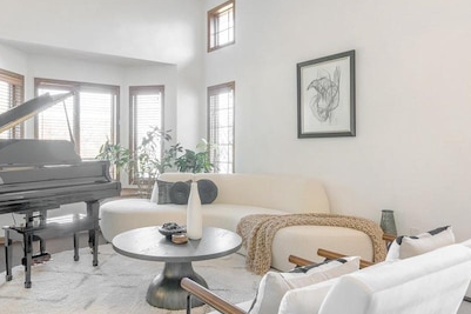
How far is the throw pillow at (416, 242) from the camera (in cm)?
170.1
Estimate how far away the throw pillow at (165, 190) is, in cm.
491.4
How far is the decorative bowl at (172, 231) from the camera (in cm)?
303.3
